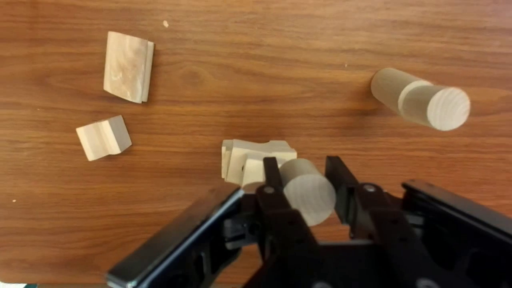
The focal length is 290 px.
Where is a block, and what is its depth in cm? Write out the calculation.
Pixel: (129, 58)
Endpoints: (123, 98), (131, 36)
Apparent span = √((131 − 123)² + (98 − 36)²) = 63 px
True span ≈ 5.0 cm
Distance from the camera = focal length × true span ÷ apparent span = 290 × 5.0 ÷ 63 = 23.0 cm
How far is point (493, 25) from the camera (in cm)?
27.0
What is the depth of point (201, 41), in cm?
26.4
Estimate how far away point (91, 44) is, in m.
0.262
